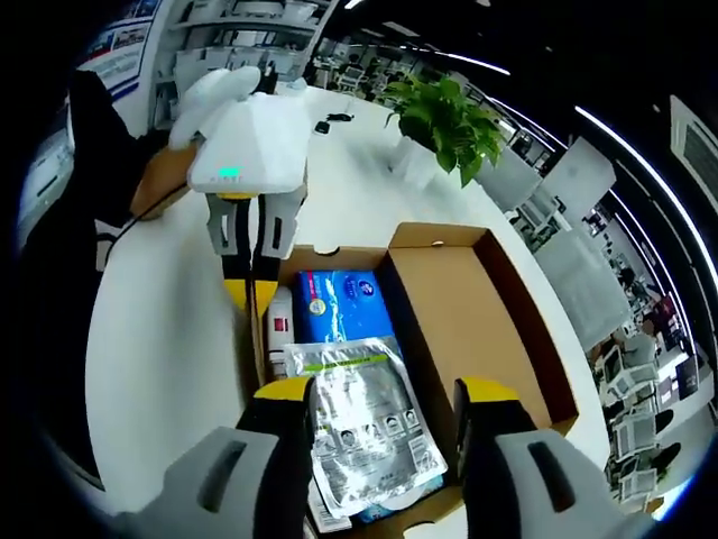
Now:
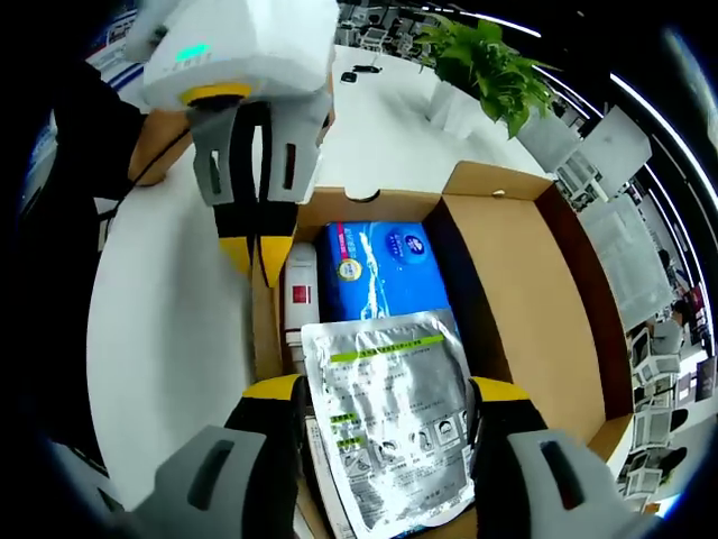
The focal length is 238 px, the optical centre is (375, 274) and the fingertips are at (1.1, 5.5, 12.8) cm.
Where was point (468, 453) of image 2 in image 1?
[415, 445]
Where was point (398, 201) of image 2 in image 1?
[354, 255]
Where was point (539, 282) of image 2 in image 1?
[469, 314]
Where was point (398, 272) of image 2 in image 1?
[353, 309]
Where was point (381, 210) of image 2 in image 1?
[341, 262]
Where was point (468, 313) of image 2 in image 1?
[407, 339]
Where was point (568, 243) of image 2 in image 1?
[501, 280]
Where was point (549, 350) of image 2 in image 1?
[478, 366]
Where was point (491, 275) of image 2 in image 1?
[427, 311]
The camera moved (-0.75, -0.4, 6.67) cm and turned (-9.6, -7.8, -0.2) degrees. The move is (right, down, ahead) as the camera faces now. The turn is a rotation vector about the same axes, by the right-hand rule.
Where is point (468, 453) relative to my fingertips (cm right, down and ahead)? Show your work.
Same point in image 1: (415, 445)
Lens distortion: too large to triangulate
Depth by eye ≈ 13.0 cm
Right of the camera ≈ 7.0 cm
Down from the camera ≈ 13.5 cm
From the fingertips = (right, down, depth) − fingertips = (7.0, 13.5, 13.0) − (1.1, 5.5, 12.8) = (5.9, 8.0, 0.2) cm
Between the fingers? no
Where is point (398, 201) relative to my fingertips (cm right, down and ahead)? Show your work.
Same point in image 1: (354, 255)
Lens distortion: too large to triangulate
Depth by eye ≈ 19.7 cm
Right of the camera ≈ 2.0 cm
Down from the camera ≈ -6.2 cm
From the fingertips = (right, down, depth) − fingertips = (2.0, -6.2, 19.7) − (1.1, 5.5, 12.8) = (0.9, -11.7, 6.9) cm
Between the fingers? no
